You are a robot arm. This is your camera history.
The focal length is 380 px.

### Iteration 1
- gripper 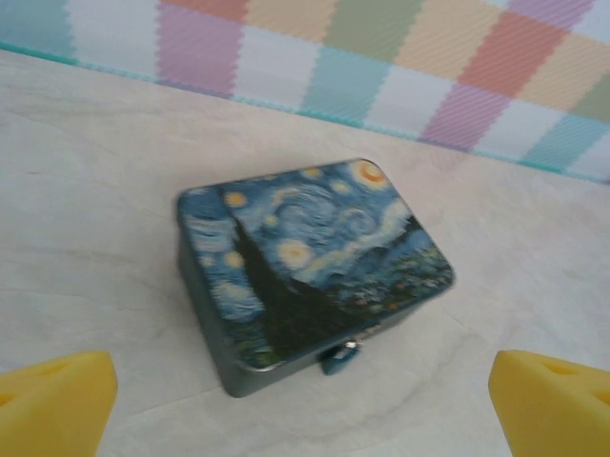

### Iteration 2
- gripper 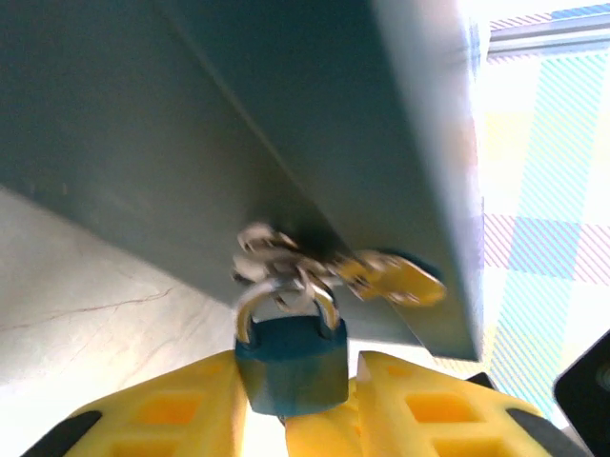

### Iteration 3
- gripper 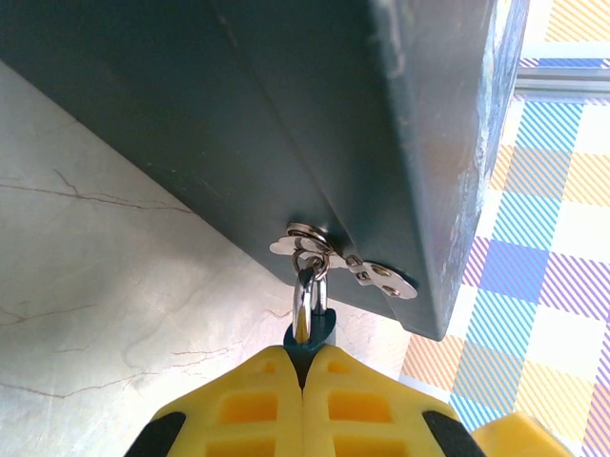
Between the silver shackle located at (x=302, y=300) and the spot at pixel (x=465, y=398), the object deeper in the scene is the spot at pixel (x=465, y=398).
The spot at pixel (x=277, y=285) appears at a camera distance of 17.6 cm.
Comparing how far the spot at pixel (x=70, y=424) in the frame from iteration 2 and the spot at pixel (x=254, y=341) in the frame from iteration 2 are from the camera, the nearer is the spot at pixel (x=70, y=424) in the frame from iteration 2.
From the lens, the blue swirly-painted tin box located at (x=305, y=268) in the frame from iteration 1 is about 24.0 cm away.
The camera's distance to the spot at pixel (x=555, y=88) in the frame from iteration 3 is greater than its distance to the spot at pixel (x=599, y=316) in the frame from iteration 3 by 9.0 cm.
